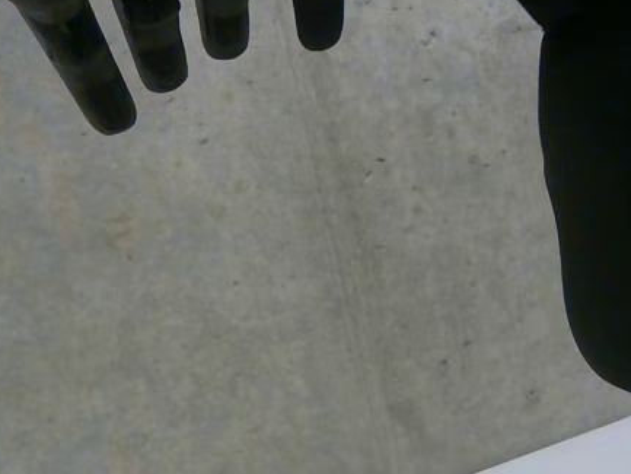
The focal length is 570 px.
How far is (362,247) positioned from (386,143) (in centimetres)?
13.6

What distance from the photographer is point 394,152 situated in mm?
734

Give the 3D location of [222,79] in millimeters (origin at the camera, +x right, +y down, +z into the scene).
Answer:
(-110, -187, 696)

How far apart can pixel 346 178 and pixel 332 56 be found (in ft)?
0.504

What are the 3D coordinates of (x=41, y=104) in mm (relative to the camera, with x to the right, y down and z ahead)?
(-303, -146, 652)

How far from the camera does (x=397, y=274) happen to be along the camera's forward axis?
2.374 ft

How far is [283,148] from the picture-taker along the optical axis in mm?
705

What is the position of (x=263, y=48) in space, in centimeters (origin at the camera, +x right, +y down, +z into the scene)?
(-6.3, -22.7, 70.9)

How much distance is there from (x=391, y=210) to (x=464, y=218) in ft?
0.333

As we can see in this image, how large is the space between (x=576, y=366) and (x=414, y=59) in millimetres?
471

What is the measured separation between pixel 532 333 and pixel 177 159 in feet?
1.676

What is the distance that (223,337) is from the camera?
2.213 feet

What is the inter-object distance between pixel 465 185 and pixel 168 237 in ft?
1.253

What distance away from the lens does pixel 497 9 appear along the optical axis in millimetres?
775

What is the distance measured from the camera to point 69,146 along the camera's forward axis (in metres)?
0.655

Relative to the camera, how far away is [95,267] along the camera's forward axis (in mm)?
652

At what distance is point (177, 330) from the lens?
0.664 m

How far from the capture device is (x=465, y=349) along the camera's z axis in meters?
0.735
